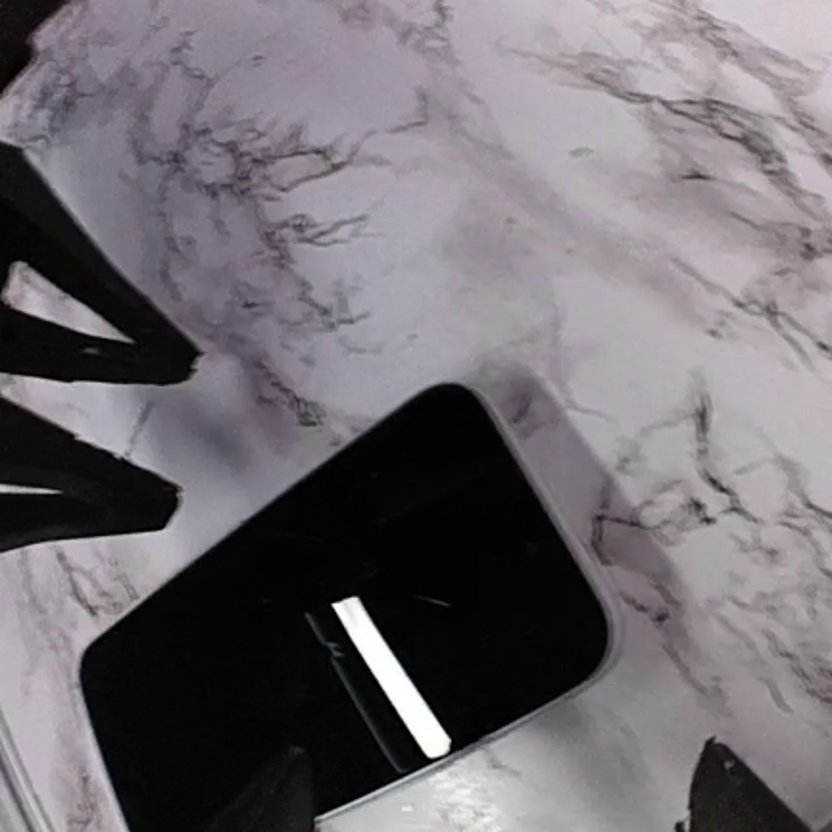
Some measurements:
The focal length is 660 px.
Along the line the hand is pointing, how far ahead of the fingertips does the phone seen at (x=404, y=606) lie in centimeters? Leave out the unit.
4.5
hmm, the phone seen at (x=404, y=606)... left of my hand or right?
left
